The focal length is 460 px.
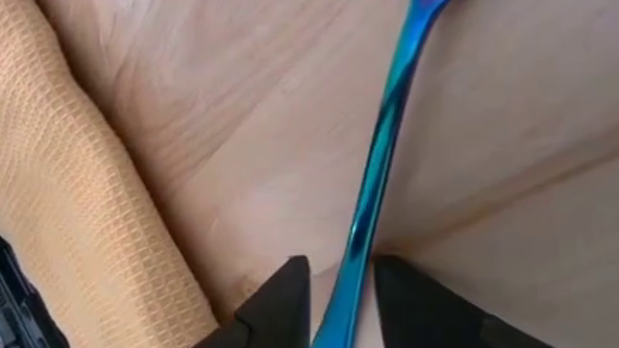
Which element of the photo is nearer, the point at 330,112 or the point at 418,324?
the point at 418,324

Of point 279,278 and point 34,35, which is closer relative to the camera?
point 279,278

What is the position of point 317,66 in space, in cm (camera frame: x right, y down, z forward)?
(0.2, -2.5, 10.7)

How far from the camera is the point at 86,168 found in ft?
0.53

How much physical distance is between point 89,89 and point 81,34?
0.02m

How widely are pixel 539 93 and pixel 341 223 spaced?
0.06 m

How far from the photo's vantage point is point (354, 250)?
10.9 centimetres

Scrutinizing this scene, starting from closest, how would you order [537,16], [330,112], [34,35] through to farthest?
1. [537,16]
2. [330,112]
3. [34,35]

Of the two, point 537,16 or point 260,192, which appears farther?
point 260,192

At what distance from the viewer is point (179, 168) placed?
0.509 feet

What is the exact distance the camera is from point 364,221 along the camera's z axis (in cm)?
10.5

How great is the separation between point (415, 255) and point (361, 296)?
2.0cm

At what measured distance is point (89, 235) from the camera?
16.9 cm

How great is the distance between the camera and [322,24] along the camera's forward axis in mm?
103

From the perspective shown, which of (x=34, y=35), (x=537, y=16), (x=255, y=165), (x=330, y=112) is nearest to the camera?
(x=537, y=16)

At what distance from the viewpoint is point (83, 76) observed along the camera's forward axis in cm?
17.9

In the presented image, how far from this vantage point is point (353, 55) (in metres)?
0.10

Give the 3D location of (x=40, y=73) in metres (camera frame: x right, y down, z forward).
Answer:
(-0.098, -0.036, 0.165)

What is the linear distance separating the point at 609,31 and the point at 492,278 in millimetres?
50

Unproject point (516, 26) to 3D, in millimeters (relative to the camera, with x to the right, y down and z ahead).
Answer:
(35, -25, 78)

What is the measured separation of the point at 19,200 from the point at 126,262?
7.8 centimetres

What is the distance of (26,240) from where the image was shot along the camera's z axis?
0.671 feet

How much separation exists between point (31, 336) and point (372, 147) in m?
0.24
